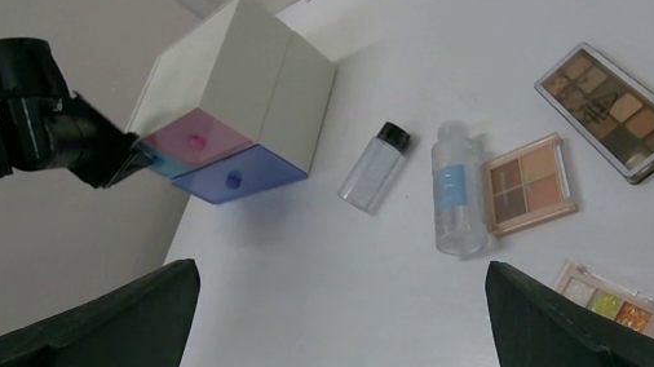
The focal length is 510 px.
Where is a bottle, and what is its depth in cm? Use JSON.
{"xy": [460, 230], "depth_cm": 38.9}
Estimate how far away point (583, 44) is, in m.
0.410
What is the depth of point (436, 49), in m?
0.558
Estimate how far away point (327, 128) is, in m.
0.648
